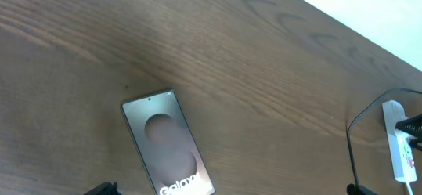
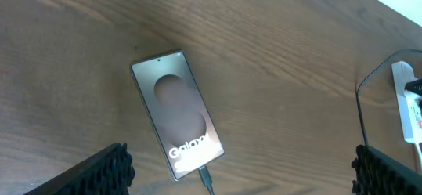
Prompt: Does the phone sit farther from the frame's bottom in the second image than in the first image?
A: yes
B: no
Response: A

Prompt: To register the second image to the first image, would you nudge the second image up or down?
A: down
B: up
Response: A

